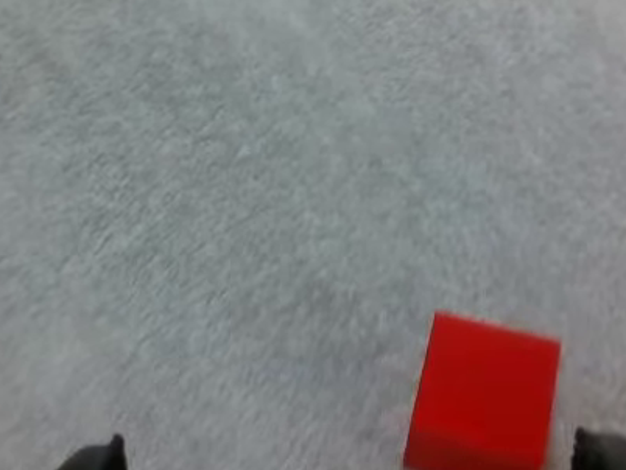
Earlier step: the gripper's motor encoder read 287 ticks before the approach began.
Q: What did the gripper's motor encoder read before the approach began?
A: 287 ticks
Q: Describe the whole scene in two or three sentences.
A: A mottled grey surface fills most of the view. A plain red block sits toward the lower right, partly cut off by the bottom edge. Dark tips, likely the gripper's, poke in at the two bottom corners.
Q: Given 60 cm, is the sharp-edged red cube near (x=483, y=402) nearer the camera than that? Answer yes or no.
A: yes
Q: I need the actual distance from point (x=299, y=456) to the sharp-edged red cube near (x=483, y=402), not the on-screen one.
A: 6.8 cm
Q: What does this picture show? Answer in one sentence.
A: It shows a red block on a speckled grey surface, with dark gripper tips just visible at the bottom corners.
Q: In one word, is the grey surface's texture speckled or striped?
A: Speckled
